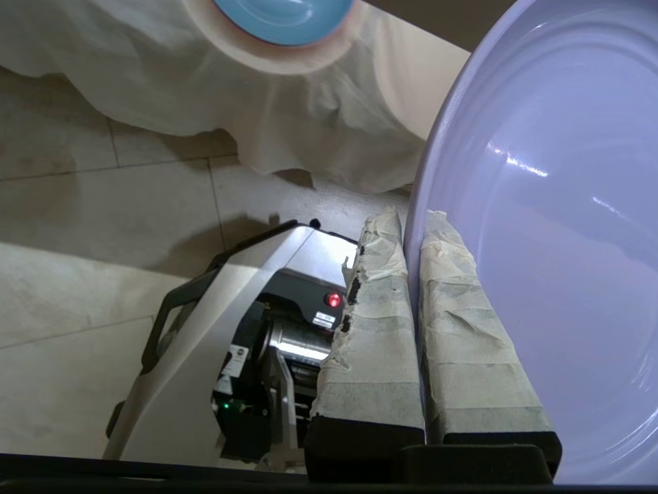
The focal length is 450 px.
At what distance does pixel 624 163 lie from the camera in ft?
0.545

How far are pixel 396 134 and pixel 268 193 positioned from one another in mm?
490

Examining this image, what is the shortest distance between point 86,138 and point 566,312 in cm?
99.5

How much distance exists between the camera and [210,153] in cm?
101.1

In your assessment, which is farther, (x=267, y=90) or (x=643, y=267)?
(x=267, y=90)

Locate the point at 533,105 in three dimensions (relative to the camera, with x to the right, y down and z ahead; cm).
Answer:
(7.4, -5.1, 15.3)

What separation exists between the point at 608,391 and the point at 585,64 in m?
0.130

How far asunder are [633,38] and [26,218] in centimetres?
103.8

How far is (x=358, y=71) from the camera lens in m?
0.597

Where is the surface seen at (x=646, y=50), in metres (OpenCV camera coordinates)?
(0.122, -0.076, 0.158)

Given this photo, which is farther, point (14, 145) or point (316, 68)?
point (14, 145)

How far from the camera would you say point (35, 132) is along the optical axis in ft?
2.976

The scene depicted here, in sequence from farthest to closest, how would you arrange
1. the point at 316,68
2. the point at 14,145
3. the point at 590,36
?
the point at 14,145 > the point at 316,68 > the point at 590,36

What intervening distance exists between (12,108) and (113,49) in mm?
502

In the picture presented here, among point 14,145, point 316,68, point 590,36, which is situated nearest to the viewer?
point 590,36

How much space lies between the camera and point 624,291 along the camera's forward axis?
17.1 cm

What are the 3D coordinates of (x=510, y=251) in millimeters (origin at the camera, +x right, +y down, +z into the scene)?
(68, 2, 159)

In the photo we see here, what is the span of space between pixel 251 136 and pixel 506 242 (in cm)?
56.2

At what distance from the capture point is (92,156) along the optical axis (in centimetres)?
94.4

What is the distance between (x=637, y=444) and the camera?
0.556ft

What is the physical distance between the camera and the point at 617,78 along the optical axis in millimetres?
159

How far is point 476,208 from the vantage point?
15.4cm
